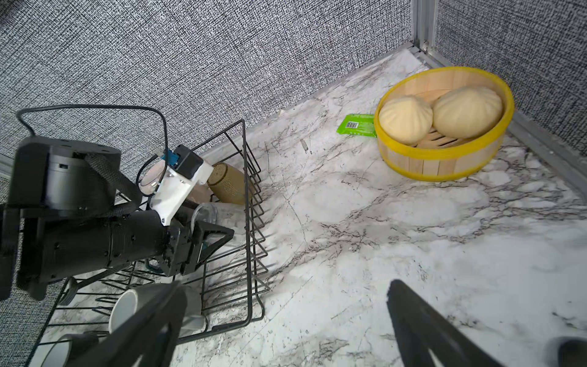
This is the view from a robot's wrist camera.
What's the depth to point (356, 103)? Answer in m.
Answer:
0.474
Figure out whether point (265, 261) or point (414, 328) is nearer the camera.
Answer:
point (414, 328)
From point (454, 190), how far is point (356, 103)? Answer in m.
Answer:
0.266
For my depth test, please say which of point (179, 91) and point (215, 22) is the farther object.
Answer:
point (179, 91)
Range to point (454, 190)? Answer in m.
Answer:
0.292
